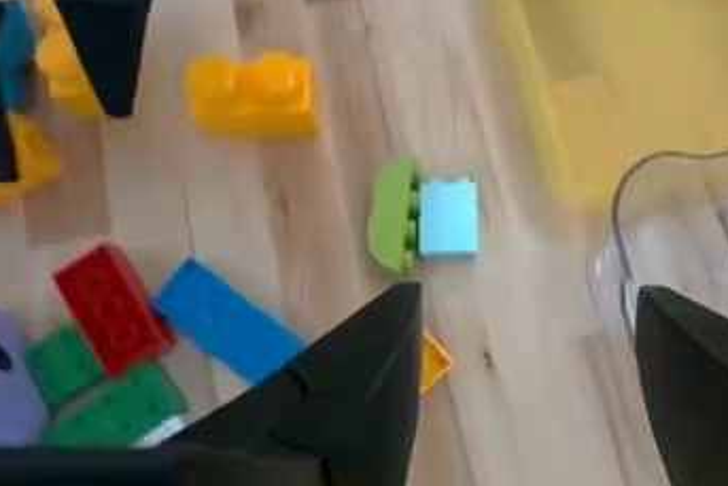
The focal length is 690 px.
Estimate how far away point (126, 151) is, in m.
0.40
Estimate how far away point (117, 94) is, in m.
0.30
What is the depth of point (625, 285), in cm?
38.7
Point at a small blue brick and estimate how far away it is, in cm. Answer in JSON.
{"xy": [204, 308], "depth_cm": 36.5}
